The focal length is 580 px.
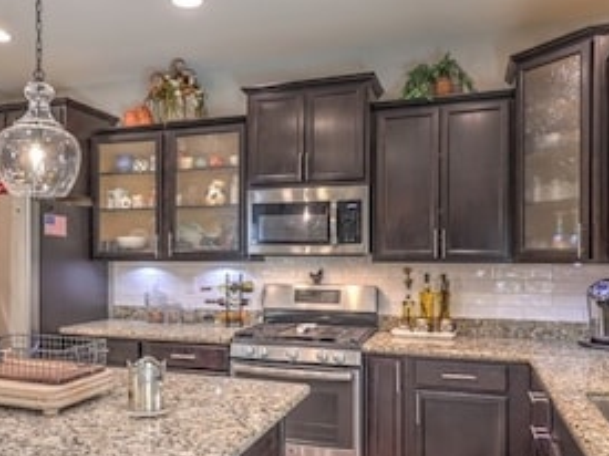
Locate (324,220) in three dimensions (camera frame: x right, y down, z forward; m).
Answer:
(0.10, -0.03, 3.73)

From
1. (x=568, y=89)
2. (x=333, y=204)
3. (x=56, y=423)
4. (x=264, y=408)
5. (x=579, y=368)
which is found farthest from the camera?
(x=333, y=204)

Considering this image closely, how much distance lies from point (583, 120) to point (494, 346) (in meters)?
1.24

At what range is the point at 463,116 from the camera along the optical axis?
11.7 feet

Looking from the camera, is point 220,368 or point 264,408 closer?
point 264,408

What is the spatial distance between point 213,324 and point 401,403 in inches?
60.3

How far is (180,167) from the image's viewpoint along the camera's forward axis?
4.07 metres

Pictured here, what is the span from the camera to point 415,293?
12.8 feet

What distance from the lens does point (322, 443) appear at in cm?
324

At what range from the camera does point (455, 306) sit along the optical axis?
383 centimetres

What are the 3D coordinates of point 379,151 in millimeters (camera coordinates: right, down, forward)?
(435, -456, 3713)

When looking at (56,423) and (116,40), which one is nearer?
(56,423)

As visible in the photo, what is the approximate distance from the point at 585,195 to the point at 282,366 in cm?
178

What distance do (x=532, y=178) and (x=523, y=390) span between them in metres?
1.16

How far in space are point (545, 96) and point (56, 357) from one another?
2744 millimetres

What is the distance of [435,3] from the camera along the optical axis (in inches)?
132

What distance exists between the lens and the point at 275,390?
1.98m

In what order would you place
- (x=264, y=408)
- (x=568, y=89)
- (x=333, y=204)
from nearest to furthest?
(x=264, y=408) → (x=568, y=89) → (x=333, y=204)

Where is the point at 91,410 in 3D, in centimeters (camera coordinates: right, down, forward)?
(-64, 54, 161)

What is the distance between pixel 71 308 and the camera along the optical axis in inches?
156

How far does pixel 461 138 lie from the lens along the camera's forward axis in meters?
3.58

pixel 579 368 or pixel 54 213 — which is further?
pixel 54 213

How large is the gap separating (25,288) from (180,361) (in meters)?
1.12
